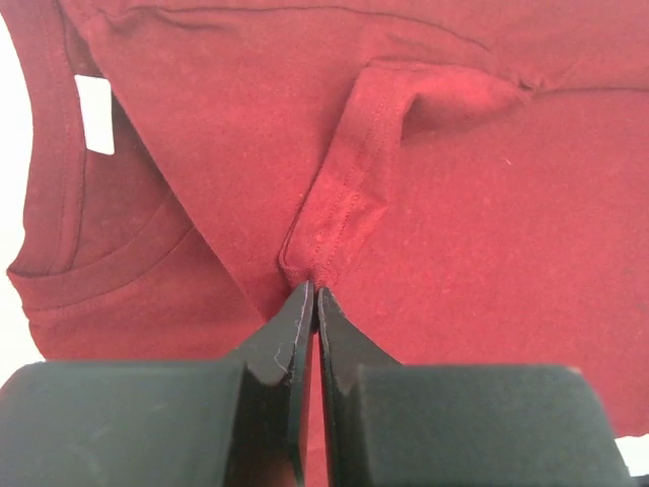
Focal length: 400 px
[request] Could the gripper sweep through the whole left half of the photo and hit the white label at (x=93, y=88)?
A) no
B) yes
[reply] B
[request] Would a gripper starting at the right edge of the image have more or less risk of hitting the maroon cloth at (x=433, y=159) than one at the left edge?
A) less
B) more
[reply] B
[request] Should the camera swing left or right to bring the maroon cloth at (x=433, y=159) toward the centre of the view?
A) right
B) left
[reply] A
